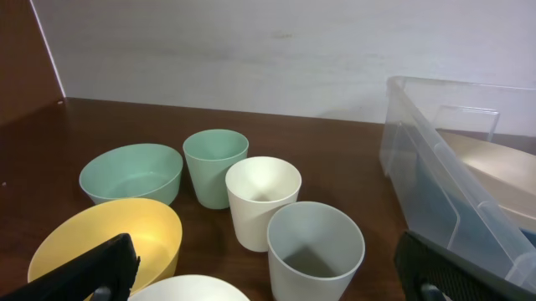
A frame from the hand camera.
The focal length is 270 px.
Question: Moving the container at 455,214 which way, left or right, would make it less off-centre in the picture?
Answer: left

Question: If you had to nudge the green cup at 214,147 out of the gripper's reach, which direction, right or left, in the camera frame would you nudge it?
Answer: left

